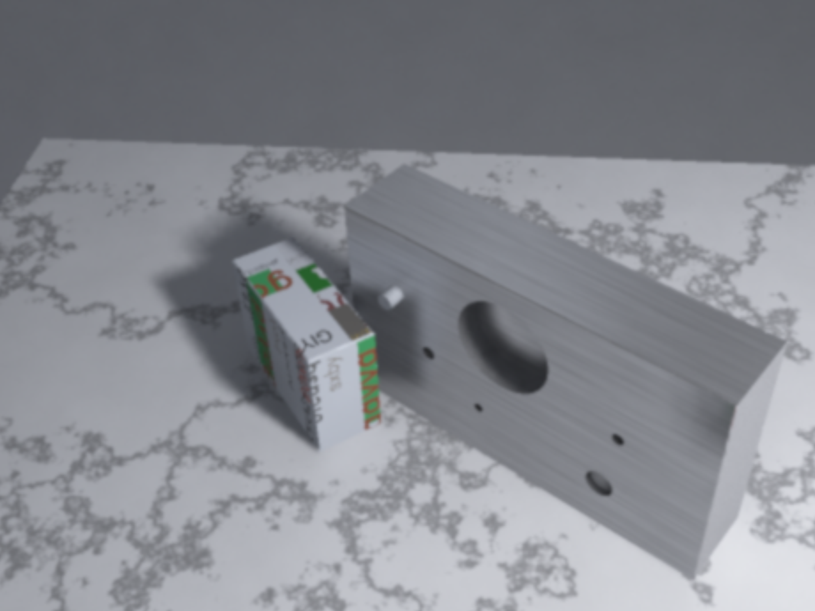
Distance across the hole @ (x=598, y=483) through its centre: 1.4 cm
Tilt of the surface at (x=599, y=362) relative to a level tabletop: 90°
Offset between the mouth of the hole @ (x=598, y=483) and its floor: 0.4 cm
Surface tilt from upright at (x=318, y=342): 90°
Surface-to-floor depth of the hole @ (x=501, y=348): 1.5 cm
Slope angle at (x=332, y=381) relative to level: 90°
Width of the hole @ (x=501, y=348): 5.0 cm
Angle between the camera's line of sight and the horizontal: 43°
